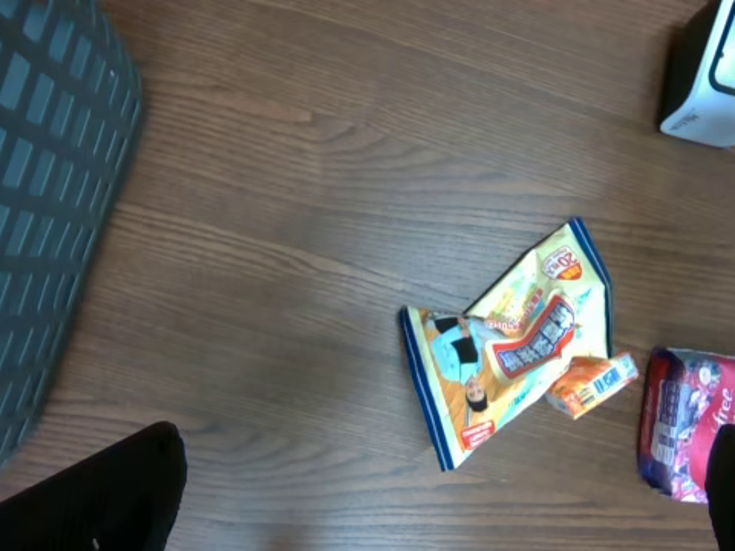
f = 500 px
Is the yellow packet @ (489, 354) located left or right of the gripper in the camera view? Right
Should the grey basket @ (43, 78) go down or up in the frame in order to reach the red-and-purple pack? Down
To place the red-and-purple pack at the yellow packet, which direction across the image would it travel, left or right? Left
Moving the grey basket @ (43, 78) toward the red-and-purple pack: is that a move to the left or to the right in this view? Right
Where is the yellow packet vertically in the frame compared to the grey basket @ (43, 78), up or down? Down
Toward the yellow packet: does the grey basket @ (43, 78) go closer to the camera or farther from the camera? Farther
